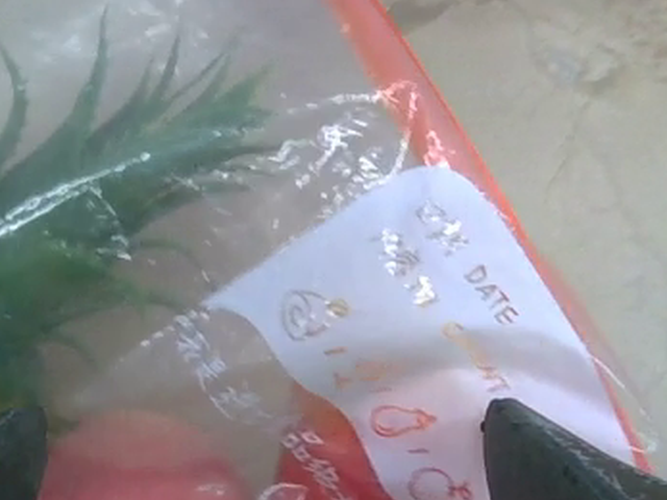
the point at [606, 2] to the point at [460, 12] dist (meters)	0.081
greater camera distance (the point at [606, 2], the point at [554, 483])	point at [606, 2]
deeper object, the point at [627, 470] vs the point at [433, 487]	point at [433, 487]
nearer of the point at [460, 12] and the point at [47, 124]	point at [47, 124]
the point at [441, 400] camera distance (meters)	0.157
